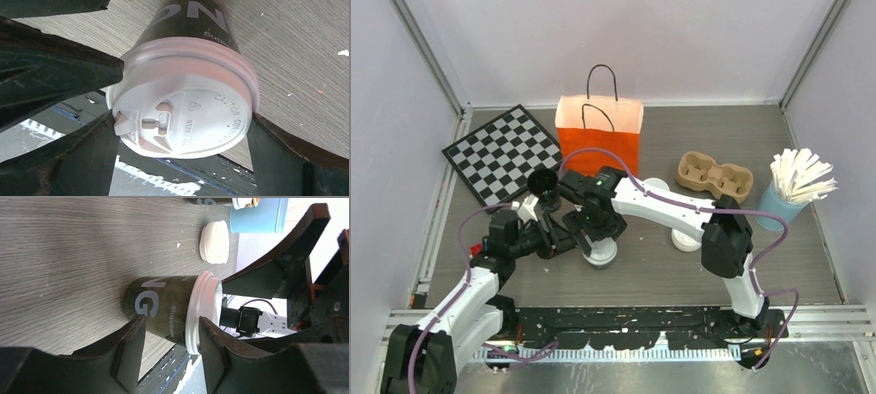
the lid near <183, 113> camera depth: 12.7 centimetres
